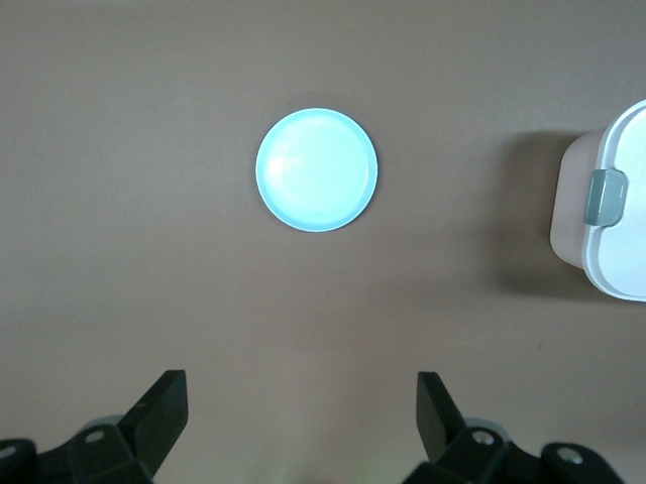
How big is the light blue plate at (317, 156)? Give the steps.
Physical span ≈ 18.6 cm
Edge pixels: (316, 108), (316, 231)
Span in pixels = 231 − 108 = 123 px
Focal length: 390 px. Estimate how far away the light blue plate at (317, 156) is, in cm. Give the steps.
Distance from the camera = focal length × physical span / span in pixels = 390 × 18.6 / 123 = 59.0 cm
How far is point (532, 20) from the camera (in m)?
0.569
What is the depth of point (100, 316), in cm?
66.2
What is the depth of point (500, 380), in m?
0.650
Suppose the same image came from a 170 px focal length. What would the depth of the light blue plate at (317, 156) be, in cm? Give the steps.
Distance from the camera = focal length × physical span / span in pixels = 170 × 18.6 / 123 = 25.7 cm
